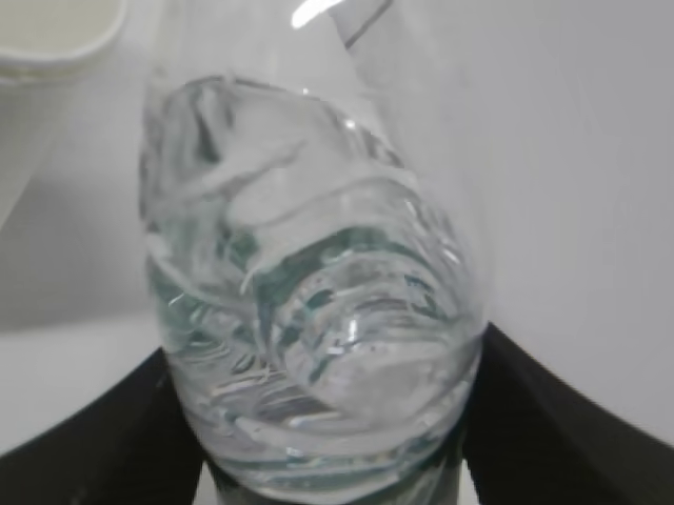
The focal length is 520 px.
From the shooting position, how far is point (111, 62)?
29.8 centimetres

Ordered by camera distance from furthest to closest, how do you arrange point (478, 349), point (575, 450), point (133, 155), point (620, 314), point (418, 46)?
point (418, 46) → point (620, 314) → point (133, 155) → point (478, 349) → point (575, 450)

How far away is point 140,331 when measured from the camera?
0.744ft

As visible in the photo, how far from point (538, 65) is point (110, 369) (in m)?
0.34

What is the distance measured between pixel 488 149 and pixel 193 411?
34.3 cm

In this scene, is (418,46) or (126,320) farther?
(418,46)

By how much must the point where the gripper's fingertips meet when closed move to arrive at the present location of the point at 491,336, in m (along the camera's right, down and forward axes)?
(0.032, -0.005, -0.017)

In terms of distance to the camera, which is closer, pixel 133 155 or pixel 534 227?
pixel 133 155

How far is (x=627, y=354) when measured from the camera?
34.5cm

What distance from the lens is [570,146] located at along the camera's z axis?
1.198ft

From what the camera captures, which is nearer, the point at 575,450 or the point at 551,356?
the point at 575,450

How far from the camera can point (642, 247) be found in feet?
1.11

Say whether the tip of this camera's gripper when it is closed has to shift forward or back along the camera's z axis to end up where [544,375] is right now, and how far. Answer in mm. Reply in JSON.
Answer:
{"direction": "back", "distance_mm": 32}

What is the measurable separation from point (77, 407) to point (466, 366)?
0.511 feet

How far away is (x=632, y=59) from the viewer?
34.1 cm

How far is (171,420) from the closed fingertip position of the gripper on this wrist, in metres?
0.04

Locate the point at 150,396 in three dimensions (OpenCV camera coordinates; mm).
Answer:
(-31, 26, 84)

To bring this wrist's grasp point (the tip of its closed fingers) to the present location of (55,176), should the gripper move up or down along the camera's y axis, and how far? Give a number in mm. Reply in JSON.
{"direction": "up", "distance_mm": 52}

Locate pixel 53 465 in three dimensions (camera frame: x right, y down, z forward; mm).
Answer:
(-36, 29, 66)

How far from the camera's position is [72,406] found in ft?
0.64

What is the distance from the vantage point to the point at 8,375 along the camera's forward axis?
0.611 feet

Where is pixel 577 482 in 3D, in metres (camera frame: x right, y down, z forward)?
(0.029, 0.030, 0.063)

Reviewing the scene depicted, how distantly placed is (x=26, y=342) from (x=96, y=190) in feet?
0.26

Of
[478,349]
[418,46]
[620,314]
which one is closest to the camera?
[478,349]

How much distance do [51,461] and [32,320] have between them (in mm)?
157

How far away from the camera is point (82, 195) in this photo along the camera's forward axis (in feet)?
0.79
